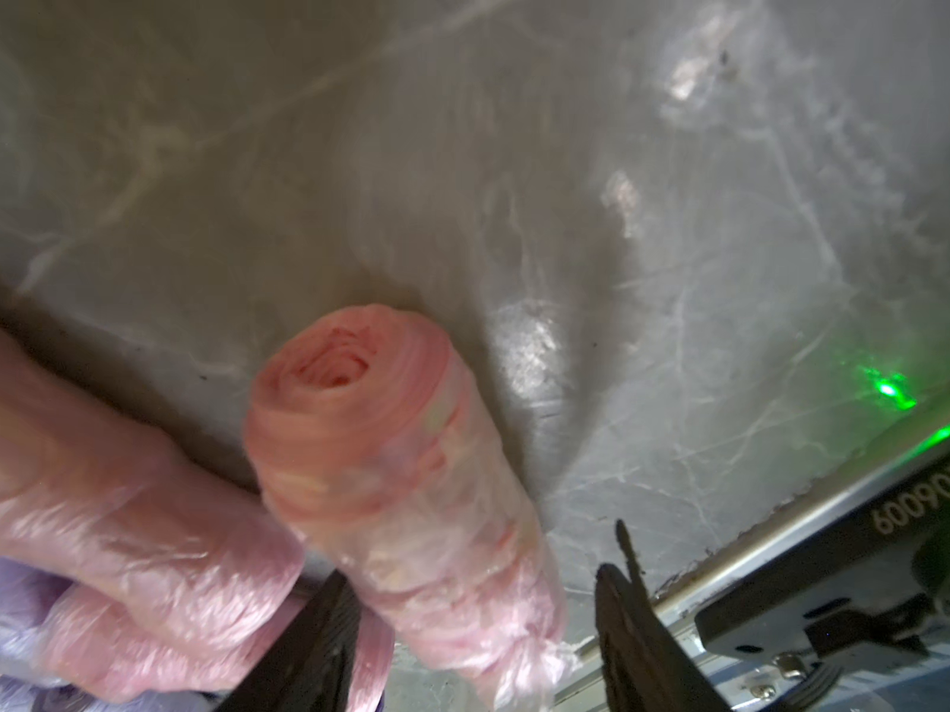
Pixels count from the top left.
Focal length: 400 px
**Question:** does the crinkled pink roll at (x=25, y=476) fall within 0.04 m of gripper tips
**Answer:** no

